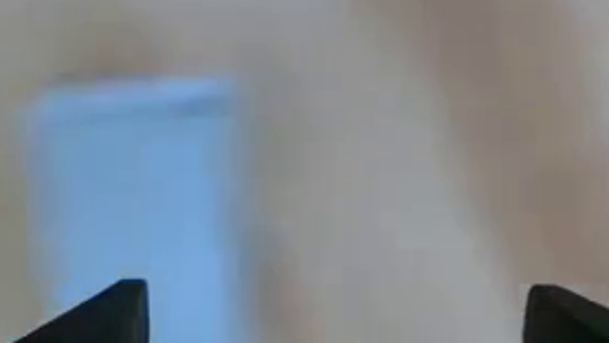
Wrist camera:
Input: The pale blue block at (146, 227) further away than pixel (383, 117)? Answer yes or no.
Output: no
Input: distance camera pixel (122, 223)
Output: The camera sees pixel (122, 223) at a depth of 128 millimetres.
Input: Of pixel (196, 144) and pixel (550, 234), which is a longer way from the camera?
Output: Of the two, pixel (196, 144) and pixel (550, 234), the farther is pixel (550, 234).
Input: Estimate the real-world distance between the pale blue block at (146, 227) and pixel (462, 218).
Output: The estimated distance from pixel (462, 218) to the pale blue block at (146, 227) is 73 millimetres.
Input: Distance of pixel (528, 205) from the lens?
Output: From the lens, pixel (528, 205) is about 167 millimetres away.
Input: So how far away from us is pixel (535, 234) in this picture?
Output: Relative to the camera, pixel (535, 234) sits at a depth of 169 millimetres.
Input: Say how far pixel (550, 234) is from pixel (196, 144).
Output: The direct distance between pixel (550, 234) and pixel (196, 144) works out to 90 millimetres.
